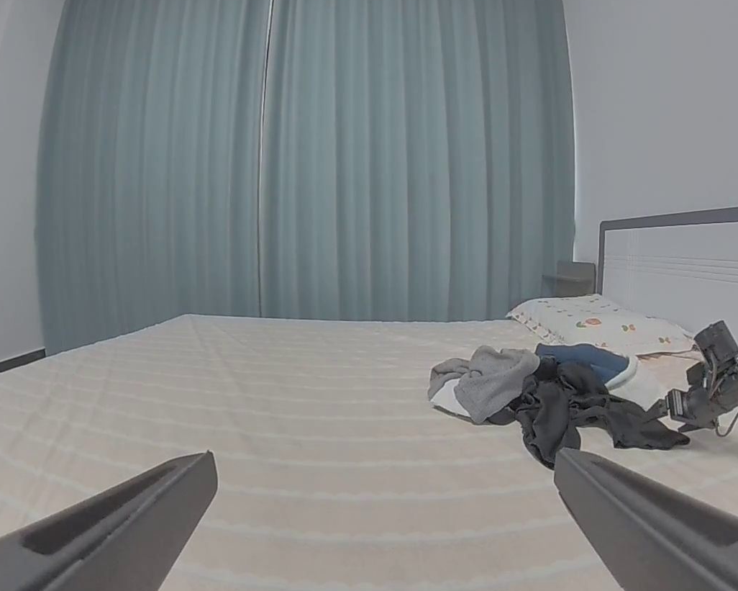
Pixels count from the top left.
the depth at the spot at pixel (254, 147)?
1: 1.86 metres
2: 3.85 metres
-> 1
Give me the depth of the spot at pixel (326, 2).
1: 1.73 metres
2: 0.90 metres
-> 1
how far between the spot at pixel (114, 0) and the spot at pixel (509, 101)
1: 5.26 metres
2: 2.64 metres
3: 1.33 metres
-> 2
